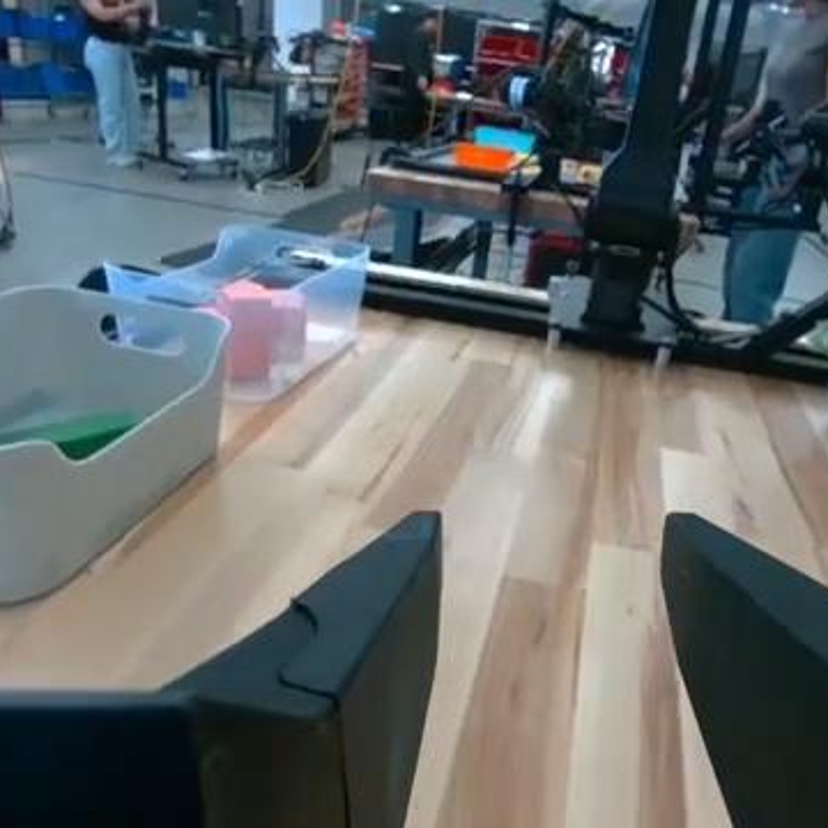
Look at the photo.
lateral move to align with the green block: left by 23.4 cm
the green block forward offset from the jaw tips along the gripper's pointing direction: 27.3 cm
